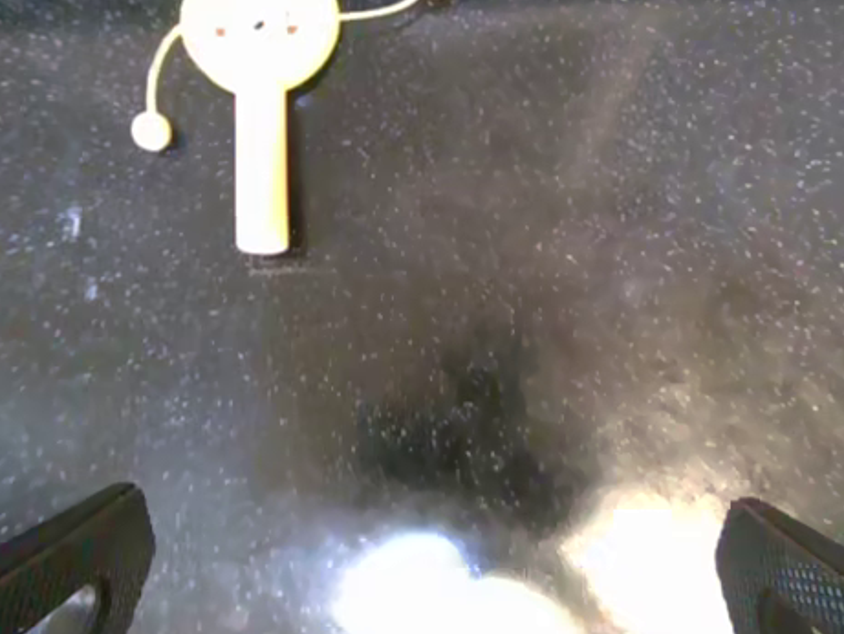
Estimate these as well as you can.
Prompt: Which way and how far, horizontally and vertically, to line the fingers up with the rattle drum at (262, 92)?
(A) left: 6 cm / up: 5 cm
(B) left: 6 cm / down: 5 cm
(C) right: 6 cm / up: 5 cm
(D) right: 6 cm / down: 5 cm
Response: (A)

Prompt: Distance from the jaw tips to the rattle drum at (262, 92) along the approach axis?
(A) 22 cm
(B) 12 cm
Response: (B)

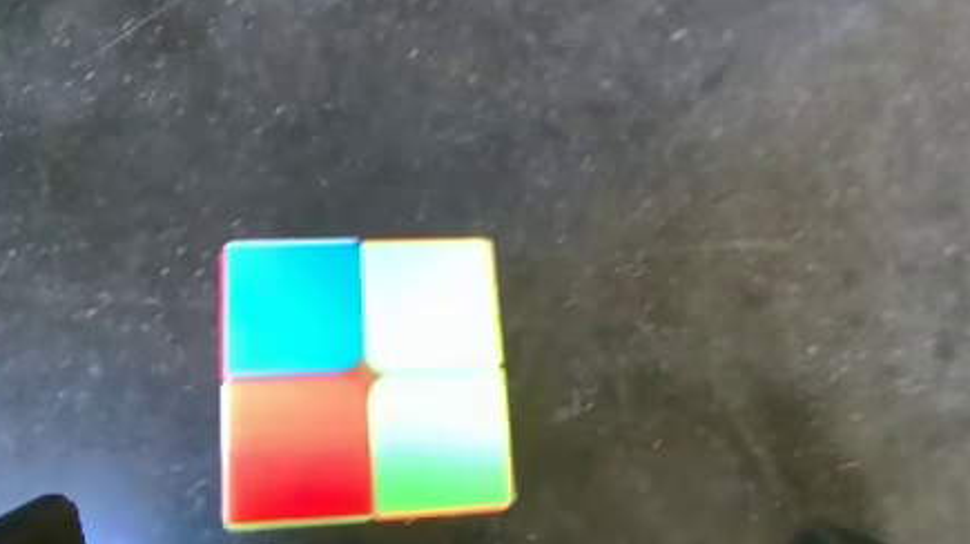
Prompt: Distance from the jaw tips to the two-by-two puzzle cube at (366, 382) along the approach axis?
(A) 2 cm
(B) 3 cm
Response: (B)

